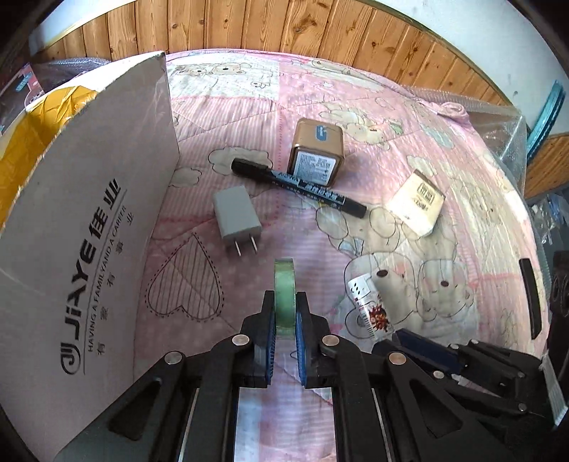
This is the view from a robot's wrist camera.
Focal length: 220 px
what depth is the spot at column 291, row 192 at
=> 202 millimetres
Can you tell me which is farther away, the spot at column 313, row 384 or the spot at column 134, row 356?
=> The spot at column 134, row 356
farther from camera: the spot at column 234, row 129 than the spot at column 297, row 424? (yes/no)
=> Yes
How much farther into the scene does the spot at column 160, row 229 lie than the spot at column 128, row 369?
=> 62 millimetres
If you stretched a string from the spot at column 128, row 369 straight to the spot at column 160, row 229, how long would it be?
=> 117 millimetres
